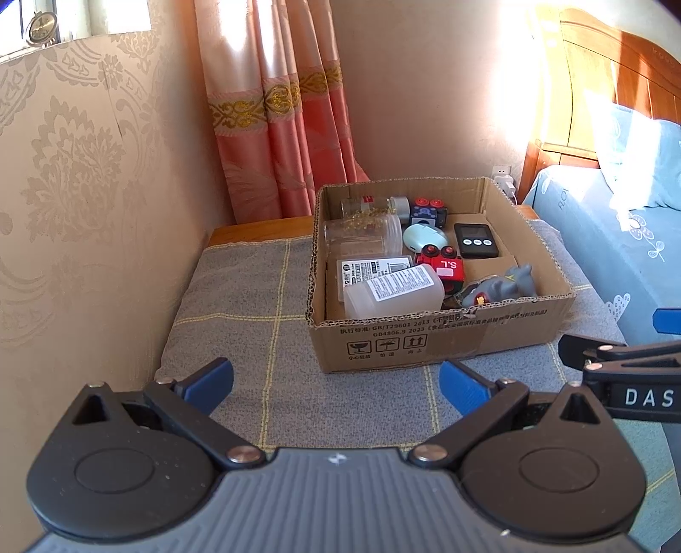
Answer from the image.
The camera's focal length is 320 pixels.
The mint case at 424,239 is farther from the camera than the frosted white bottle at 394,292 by eleven centimetres.
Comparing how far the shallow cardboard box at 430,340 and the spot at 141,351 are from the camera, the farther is the spot at 141,351.
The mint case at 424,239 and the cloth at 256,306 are twenty-two centimetres apart.
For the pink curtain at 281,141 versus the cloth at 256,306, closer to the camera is the cloth.
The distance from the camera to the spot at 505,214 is thirty-eight centimetres.
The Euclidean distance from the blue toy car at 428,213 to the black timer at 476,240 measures eight centimetres.
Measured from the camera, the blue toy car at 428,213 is forty-one centimetres away.
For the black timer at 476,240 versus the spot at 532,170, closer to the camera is the black timer at 476,240.
